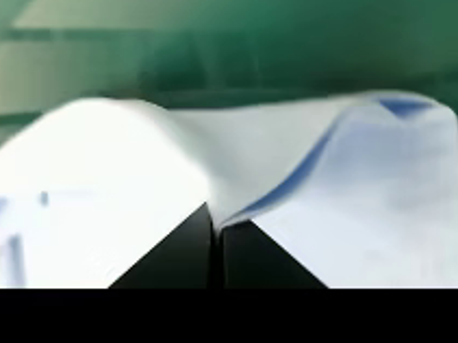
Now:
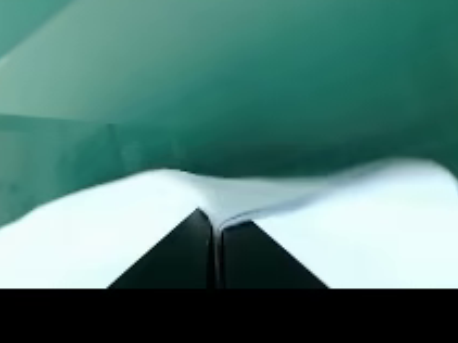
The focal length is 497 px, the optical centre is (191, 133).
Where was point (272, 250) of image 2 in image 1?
on the gripper
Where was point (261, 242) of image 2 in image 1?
on the gripper
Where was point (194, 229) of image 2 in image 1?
on the gripper
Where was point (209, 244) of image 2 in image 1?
on the gripper
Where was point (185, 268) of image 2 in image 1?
on the gripper
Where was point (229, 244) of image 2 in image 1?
on the gripper
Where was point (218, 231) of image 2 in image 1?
on the gripper
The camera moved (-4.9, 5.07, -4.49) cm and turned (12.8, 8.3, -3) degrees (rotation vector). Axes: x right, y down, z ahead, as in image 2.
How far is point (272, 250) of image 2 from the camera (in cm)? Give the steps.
In image 1: it moves with the camera, so can't triangulate
Estimated depth ≈ 12.4 cm
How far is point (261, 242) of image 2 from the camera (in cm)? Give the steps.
In image 1: it moves with the camera, so can't triangulate
Estimated depth ≈ 12.9 cm
